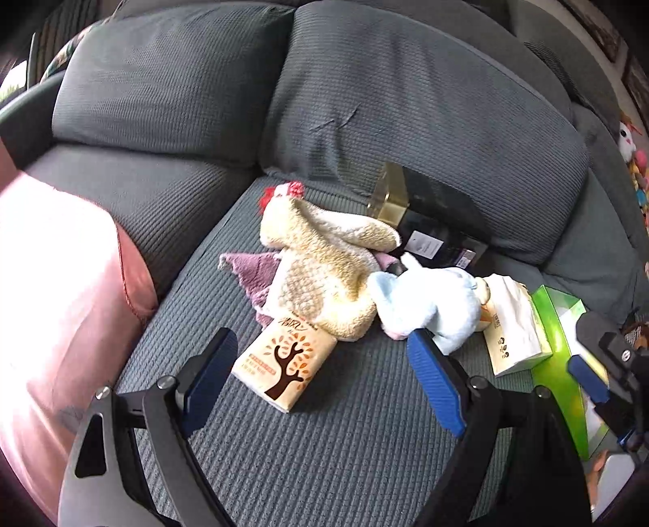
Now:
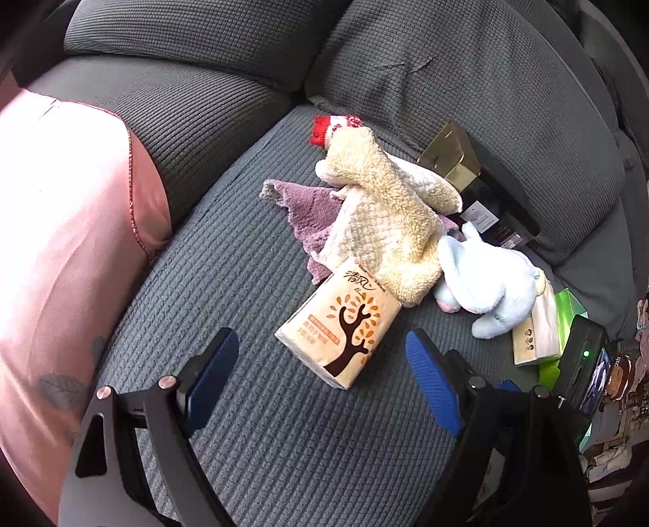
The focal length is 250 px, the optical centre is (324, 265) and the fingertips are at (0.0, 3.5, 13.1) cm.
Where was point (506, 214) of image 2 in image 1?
[460, 233]
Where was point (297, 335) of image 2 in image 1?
[241, 369]
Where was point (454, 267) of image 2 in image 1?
[385, 298]
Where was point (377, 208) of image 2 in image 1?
[310, 262]
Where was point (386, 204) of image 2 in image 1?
[312, 257]
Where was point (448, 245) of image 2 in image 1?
[376, 280]
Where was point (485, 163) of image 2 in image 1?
[418, 193]
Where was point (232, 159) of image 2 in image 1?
[201, 238]
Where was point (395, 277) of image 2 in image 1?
[333, 317]
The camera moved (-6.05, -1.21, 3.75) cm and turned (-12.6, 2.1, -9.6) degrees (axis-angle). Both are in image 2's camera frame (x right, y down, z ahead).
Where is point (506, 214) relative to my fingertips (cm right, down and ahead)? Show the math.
In image 1: (460, 233)
Lens distortion: too large to triangulate
Depth ≈ 22.6 cm
Right of the camera ≈ 20.9 cm
Down from the camera ≈ -5.8 cm
From the fingertips = (right, down, depth) − fingertips = (20.9, -5.8, 22.6) − (0.0, 3.5, 13.1) = (20.9, -9.3, 9.5) cm
Would closing now pinch that exact spot? no
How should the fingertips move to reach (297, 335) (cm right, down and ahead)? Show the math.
In image 1: (241, 369)
Lens distortion: too large to triangulate
Depth ≈ 13.7 cm
Right of the camera = (x − centre x) × depth ÷ focal length = (297 − 324) × 13.7 ÷ 250 = -1.5 cm
Down from the camera = (y − centre y) × depth ÷ focal length = (335 − 265) × 13.7 ÷ 250 = 3.8 cm
From the fingertips = (right, down, depth) − fingertips = (-1.5, 3.8, 13.7) − (0.0, 3.5, 13.1) = (-1.5, 0.3, 0.6) cm
Would closing now pinch that exact spot? maybe
